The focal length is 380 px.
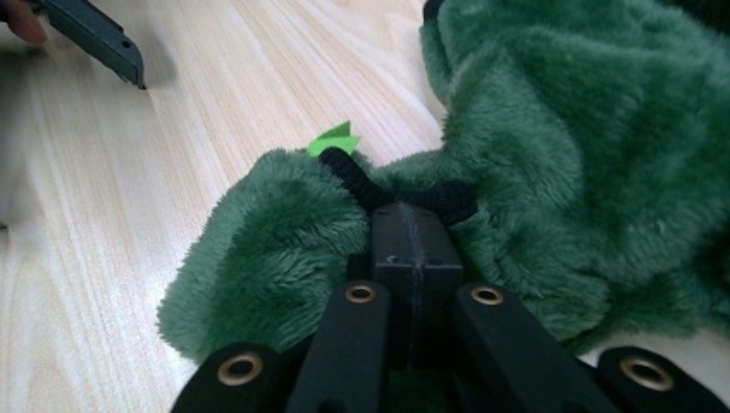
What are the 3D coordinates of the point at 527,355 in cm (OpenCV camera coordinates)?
(2.3, 2.1, 5.3)

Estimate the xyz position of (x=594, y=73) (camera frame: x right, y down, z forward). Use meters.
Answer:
(0.059, -0.034, 0.094)

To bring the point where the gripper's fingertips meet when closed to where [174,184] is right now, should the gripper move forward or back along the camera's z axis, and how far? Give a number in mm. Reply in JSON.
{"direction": "forward", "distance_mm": 37}

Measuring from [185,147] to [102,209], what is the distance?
40 millimetres

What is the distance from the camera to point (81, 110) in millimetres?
175

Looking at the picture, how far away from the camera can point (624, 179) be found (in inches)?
3.42

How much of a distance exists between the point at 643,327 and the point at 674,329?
0.062ft

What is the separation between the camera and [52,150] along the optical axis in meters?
0.17

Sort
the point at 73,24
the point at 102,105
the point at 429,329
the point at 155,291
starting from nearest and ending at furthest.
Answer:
the point at 429,329, the point at 155,291, the point at 73,24, the point at 102,105

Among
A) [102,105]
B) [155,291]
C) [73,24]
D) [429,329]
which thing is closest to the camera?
[429,329]

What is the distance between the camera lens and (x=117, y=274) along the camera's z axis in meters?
0.13

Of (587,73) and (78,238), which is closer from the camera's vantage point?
(587,73)

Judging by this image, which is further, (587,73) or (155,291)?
(155,291)

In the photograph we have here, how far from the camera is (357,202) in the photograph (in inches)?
3.55

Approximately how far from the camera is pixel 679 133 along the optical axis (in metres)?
0.08

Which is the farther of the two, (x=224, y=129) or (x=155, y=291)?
(x=224, y=129)

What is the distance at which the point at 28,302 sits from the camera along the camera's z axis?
0.13 m

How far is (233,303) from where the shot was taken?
3.19 inches

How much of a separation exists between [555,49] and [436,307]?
78 millimetres

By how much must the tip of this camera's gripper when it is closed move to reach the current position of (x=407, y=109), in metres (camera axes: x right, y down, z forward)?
(0.009, -0.046, 0.041)

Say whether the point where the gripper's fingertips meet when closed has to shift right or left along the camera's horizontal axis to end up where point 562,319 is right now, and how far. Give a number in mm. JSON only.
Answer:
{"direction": "right", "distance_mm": 38}

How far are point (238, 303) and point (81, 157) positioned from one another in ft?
0.43

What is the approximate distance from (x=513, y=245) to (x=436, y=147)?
2.49 inches

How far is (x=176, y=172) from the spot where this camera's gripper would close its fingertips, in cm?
9.6

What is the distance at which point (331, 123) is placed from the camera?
0.507 feet

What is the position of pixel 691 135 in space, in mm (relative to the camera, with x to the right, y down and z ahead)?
(71, -16, 81)

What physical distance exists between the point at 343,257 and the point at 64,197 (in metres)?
0.14
